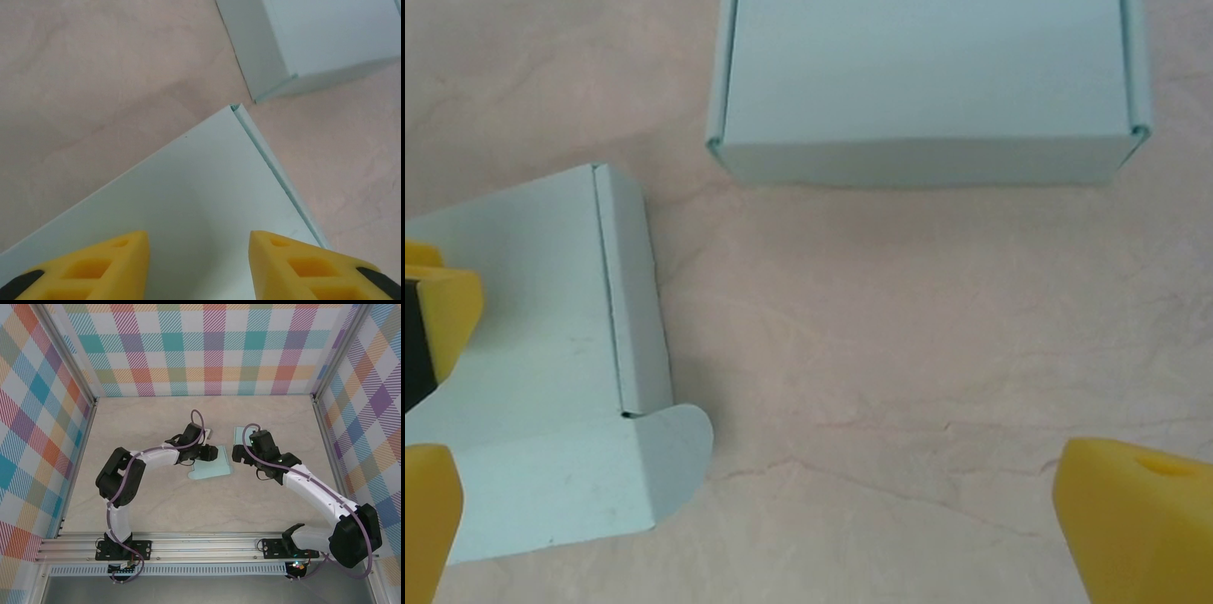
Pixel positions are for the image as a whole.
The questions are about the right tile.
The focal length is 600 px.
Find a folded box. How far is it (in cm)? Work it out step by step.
Position in the image: (927, 26)
Opposite edges: (716, 60), (1146, 30)
Apparent size = √((1146 − 716)² + (60 − 30)²) = 431 px
Physical size ≈ 15.3 cm
Distance = focal length × physical size / apparent size = 600 × 15.3 / 431 = 21.3 cm
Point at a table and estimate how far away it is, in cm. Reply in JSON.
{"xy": [904, 337], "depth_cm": 23.6}
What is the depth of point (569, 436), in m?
0.21
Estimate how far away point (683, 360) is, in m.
0.26
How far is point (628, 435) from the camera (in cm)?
21.1
